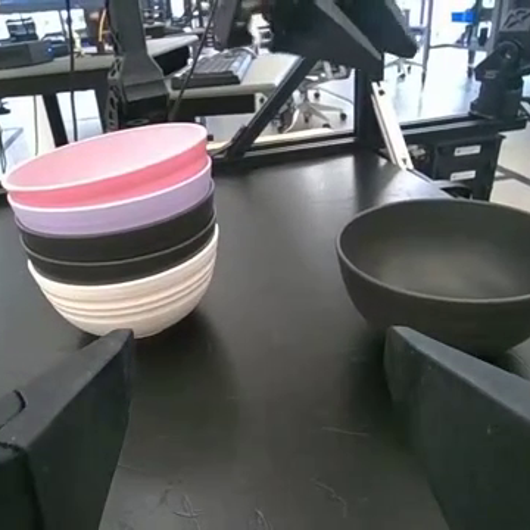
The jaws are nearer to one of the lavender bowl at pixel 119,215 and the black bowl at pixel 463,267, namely the lavender bowl.
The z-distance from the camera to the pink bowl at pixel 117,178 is 27.9 cm.
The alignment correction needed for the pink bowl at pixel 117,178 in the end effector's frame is 7.1 cm to the left and 1.0 cm up.
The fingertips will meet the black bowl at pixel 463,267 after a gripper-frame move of 17.8 cm to the right, 6.9 cm down and 25.3 cm forward.
